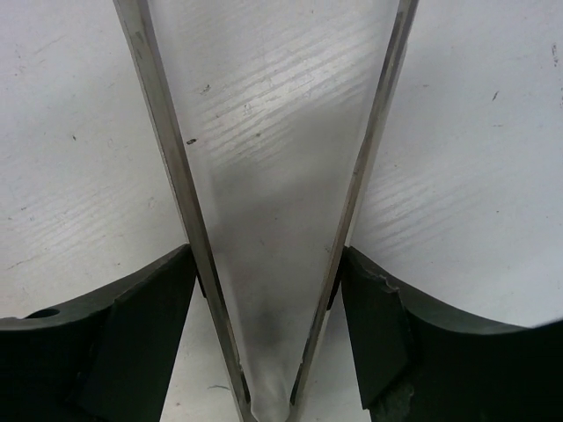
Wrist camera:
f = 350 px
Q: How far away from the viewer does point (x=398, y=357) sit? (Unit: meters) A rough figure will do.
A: approximately 0.08 meters
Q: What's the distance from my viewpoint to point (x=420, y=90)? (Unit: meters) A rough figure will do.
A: approximately 0.13 meters
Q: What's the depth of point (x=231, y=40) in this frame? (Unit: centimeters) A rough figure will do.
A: approximately 13 centimeters
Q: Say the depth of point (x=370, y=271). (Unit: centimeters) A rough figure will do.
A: approximately 11 centimeters
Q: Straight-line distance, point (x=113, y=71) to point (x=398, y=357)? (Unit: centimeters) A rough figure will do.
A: approximately 14 centimeters
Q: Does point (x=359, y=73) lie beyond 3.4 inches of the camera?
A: yes
